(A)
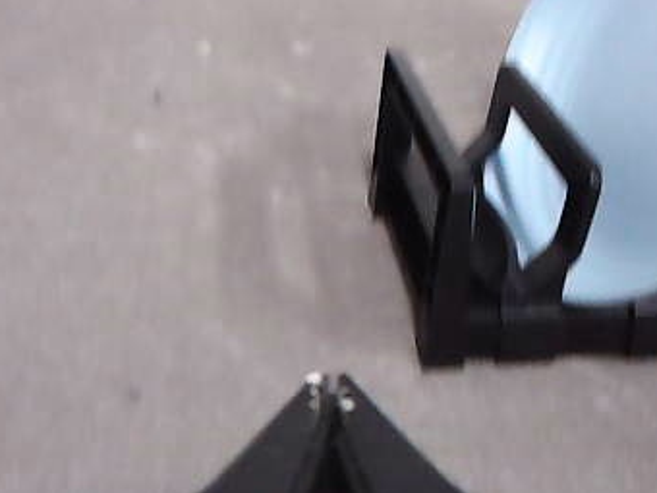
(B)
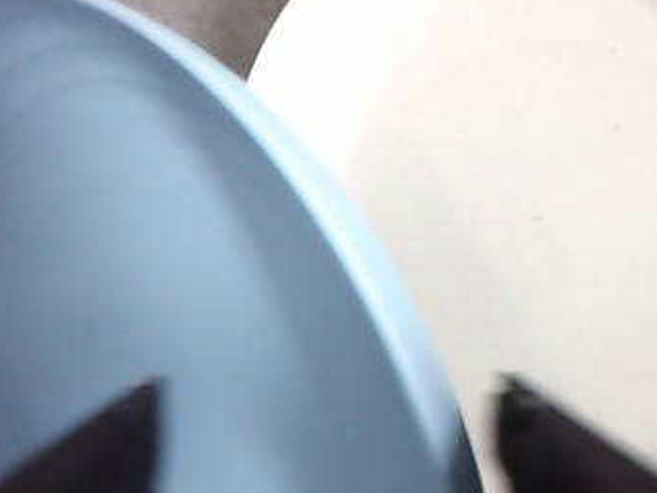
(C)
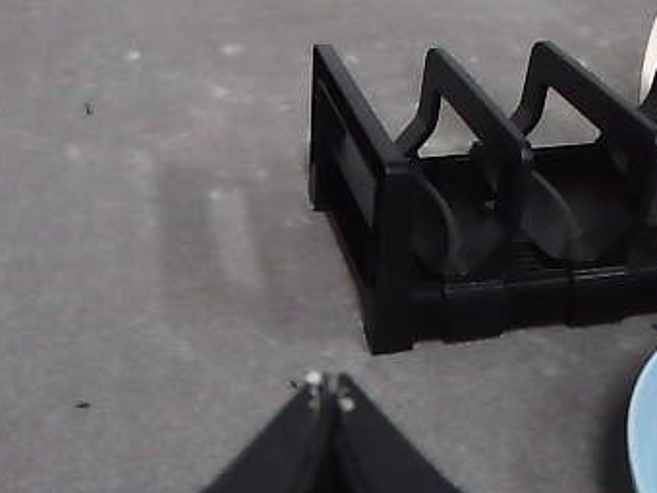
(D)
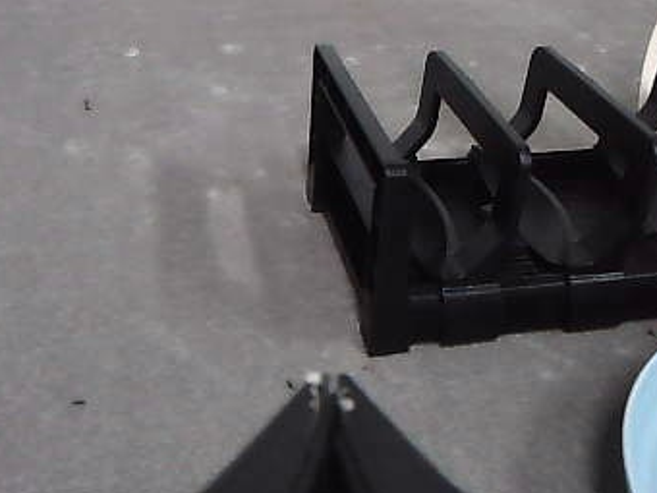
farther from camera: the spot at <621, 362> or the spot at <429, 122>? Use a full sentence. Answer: Of the spot at <621, 362> and the spot at <429, 122>, the more distant from the viewpoint is the spot at <429, 122>.
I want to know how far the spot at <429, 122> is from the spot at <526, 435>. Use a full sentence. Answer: The real-world distance between the spot at <429, 122> and the spot at <526, 435> is approximately 160 mm.
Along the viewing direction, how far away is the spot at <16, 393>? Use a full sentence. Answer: Along the camera's viewing axis, the spot at <16, 393> is 299 mm out.
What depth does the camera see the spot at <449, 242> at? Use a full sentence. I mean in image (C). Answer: The spot at <449, 242> has a depth from the camera of 345 mm.
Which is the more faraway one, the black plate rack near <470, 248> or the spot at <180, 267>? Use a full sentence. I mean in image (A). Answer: Measured from the camera, the farther of the black plate rack near <470, 248> and the spot at <180, 267> is the spot at <180, 267>.
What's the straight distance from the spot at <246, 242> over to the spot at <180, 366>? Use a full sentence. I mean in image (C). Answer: As the crow flies, the spot at <246, 242> to the spot at <180, 366> is 84 mm.
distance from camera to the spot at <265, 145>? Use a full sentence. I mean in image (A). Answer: From the lens, the spot at <265, 145> is about 462 mm away.
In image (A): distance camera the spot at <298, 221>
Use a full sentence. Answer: In camera coordinates, the spot at <298, 221> has a depth of 402 mm.
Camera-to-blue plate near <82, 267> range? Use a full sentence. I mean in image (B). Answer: The distance between the lens and the blue plate near <82, 267> is 185 mm.
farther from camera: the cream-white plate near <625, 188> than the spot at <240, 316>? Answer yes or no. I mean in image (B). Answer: Yes
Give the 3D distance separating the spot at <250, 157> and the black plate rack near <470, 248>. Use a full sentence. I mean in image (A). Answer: Taking depth into account, the spot at <250, 157> and the black plate rack near <470, 248> are 180 mm apart.
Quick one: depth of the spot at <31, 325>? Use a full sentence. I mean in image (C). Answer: Measured from the camera, the spot at <31, 325> is 332 mm away.
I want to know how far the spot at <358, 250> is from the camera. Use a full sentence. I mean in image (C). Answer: The spot at <358, 250> is at a depth of 360 mm.
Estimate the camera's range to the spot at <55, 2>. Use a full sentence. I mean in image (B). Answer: Relative to the camera, the spot at <55, 2> sits at a depth of 157 mm.
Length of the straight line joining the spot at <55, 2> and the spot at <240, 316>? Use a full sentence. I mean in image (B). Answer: The spot at <55, 2> and the spot at <240, 316> are 66 mm apart.
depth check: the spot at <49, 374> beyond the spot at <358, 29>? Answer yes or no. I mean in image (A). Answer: No
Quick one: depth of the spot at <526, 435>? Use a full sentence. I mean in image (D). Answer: The distance from the camera to the spot at <526, 435> is 297 mm.
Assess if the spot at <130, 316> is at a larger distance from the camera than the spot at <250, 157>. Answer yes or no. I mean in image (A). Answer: No
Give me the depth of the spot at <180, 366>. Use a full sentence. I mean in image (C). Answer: Relative to the camera, the spot at <180, 366> sits at a depth of 316 mm.
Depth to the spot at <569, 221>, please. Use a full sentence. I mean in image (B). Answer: The depth of the spot at <569, 221> is 242 mm.
